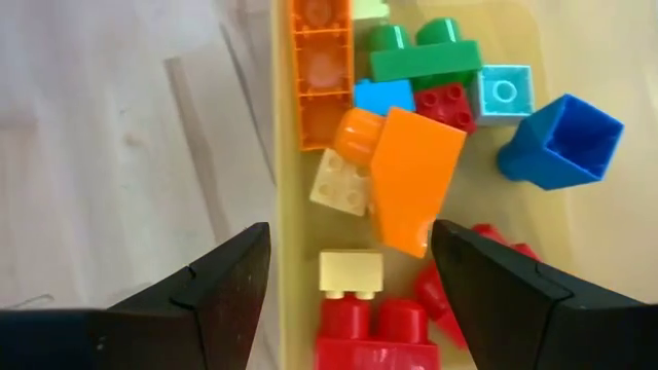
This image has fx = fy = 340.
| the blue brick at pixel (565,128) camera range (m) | 0.168 |
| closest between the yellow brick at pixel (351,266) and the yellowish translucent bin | yellow brick |
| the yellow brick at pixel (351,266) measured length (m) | 0.032 |
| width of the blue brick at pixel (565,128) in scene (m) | 0.046 |
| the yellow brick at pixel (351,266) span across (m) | 0.020 |
